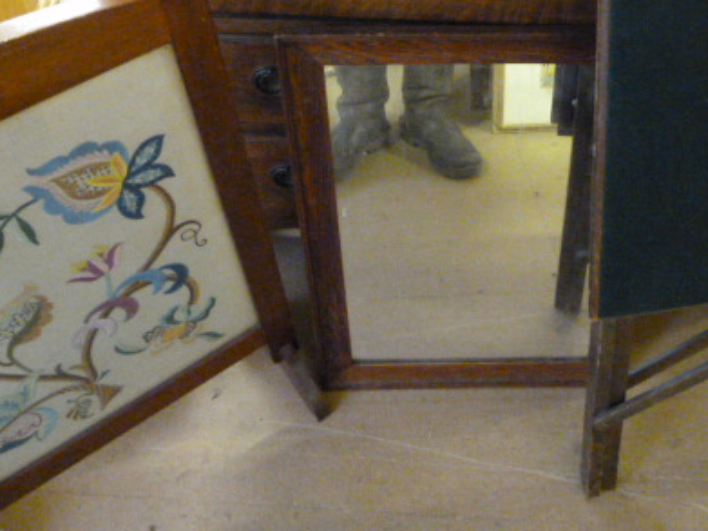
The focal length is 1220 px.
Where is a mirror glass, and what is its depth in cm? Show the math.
Pixel: (449, 211)
Edges: (424, 66), (478, 356)
Span in the image = √((478 − 424)² + (356 − 66)²) = 295 px
True span ≈ 38.4 cm
Distance from the camera = focal length × true span / span in the image = 1220 × 38.4 / 295 = 158.8 cm
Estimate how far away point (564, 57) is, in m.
1.434
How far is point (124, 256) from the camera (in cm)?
134.9
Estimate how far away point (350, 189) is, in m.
1.545
